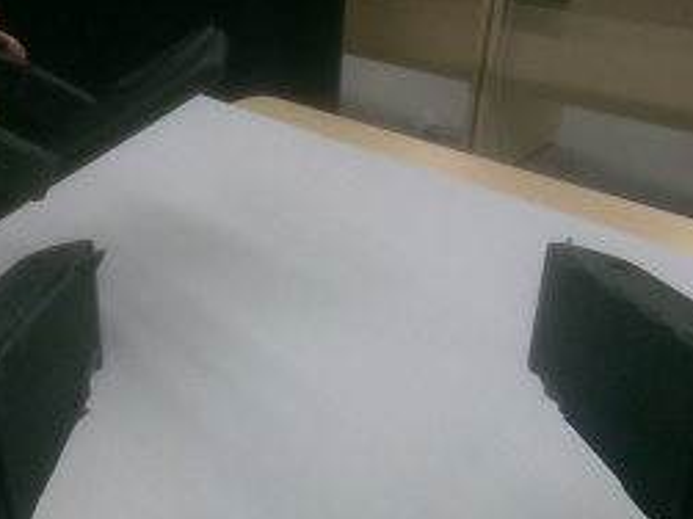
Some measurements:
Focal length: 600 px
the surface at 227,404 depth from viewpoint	11.1 in
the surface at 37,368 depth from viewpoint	2.7 in
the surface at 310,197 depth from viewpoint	18.4 in
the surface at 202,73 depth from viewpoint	9.7 in
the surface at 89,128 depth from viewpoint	10.3 in
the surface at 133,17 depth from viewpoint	51.8 in
